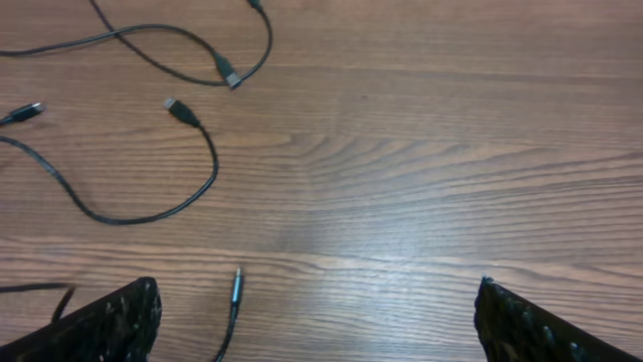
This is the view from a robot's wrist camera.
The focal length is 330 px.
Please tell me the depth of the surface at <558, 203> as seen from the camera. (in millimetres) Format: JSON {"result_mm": 320}
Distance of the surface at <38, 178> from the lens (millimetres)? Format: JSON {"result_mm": 324}
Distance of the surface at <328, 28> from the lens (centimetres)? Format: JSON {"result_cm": 39.4}
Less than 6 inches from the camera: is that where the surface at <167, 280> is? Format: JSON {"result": false}
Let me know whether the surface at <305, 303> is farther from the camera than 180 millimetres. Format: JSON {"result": true}
